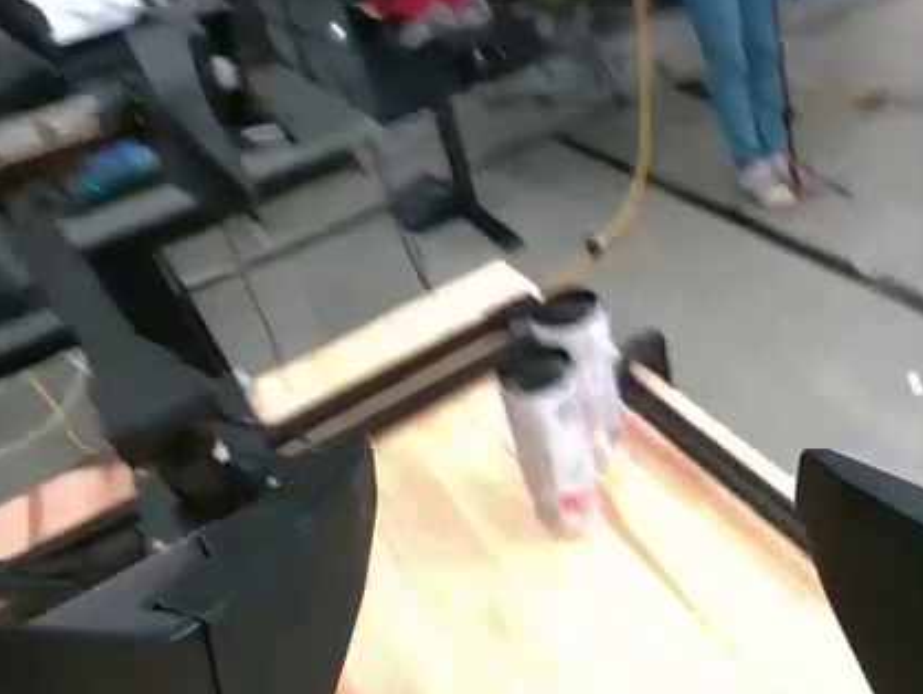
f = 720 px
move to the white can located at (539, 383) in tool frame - 0.009 m left, 0.137 m down, 0.353 m forward
